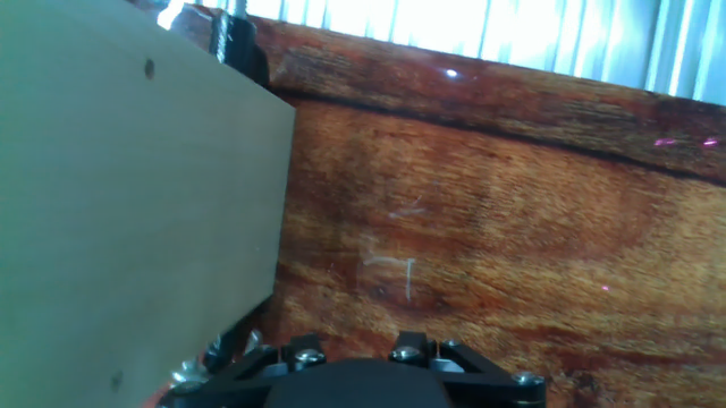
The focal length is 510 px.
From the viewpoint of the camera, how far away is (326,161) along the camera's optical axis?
465mm

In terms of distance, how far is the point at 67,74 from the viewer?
163 mm

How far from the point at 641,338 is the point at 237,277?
1.128ft

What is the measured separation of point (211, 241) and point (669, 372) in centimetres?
39.8

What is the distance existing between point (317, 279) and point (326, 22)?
0.23m

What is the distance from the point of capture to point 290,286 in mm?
472

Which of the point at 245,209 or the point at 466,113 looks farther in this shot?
the point at 466,113

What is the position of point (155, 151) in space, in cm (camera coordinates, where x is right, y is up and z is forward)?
(-9.2, 2.1, 22.4)

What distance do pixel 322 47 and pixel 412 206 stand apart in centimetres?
16.5

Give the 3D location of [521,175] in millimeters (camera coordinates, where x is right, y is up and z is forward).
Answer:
(136, 21, 450)

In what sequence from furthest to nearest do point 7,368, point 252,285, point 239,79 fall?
point 252,285, point 239,79, point 7,368

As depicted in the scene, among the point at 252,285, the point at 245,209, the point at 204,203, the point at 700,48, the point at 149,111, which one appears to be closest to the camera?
the point at 149,111

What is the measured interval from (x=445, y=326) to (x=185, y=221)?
27.5cm

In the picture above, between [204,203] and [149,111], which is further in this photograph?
[204,203]

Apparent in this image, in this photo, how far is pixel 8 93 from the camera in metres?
0.14

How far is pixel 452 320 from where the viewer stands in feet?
1.50

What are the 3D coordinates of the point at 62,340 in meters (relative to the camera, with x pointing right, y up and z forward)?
(-0.105, -0.049, 0.178)

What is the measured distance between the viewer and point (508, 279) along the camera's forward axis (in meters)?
0.45

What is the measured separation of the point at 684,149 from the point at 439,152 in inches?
8.08

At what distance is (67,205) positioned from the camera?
0.17 m

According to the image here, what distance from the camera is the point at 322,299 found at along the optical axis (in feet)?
1.54

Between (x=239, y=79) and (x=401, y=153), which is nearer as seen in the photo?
(x=239, y=79)

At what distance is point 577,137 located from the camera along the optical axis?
1.456 ft
